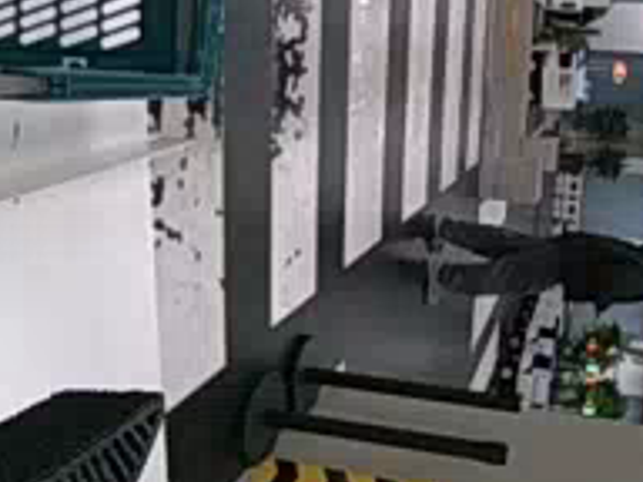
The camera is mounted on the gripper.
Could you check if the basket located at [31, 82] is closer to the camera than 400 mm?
Yep.

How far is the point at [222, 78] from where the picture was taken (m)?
2.199 m.

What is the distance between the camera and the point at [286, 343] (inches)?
113.9 in.

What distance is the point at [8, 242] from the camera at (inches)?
19.9 in.

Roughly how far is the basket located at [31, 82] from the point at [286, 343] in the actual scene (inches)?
104.0 in.

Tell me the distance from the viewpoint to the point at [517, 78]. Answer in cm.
706.8 cm.

